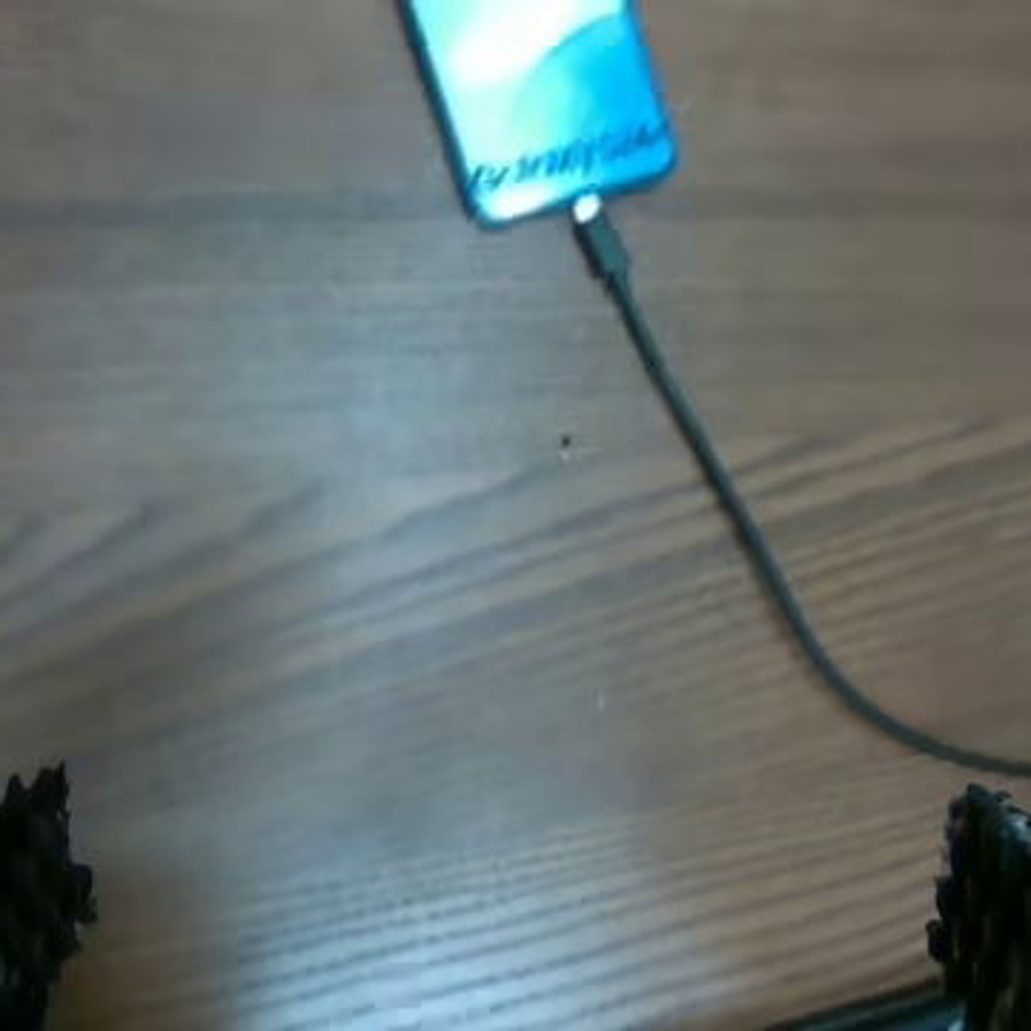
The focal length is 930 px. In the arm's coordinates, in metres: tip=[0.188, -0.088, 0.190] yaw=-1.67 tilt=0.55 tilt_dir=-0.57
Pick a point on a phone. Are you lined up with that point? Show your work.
Phone: pixel (534, 104)
Spot straight below the gripper: (333, 644)
Offset right in the image ≈ 0.060 m
Offset up in the image ≈ 0.175 m
Image right, in the arm's axes = (cos(yaw), sin(yaw)) = (cos(-1.67), sin(-1.67)) = (-0.099, -0.995)
Image up, in the arm's axes = (-sin(yaw), cos(yaw)) = (0.995, -0.099)
Move = offset right × image right + offset up × image up = 0.060 × (-0.099, -0.995) + 0.175 × (0.995, -0.099) = (0.168, -0.077) m
New position = tip + move = (0.188, -0.088) + (0.168, -0.077) = (0.356, -0.165) m
Distance to move = √(0.168² + (-0.077)²) = 0.185 m
Lined up (within 0.02 m)? 0.185 ≥ 0.02, so no
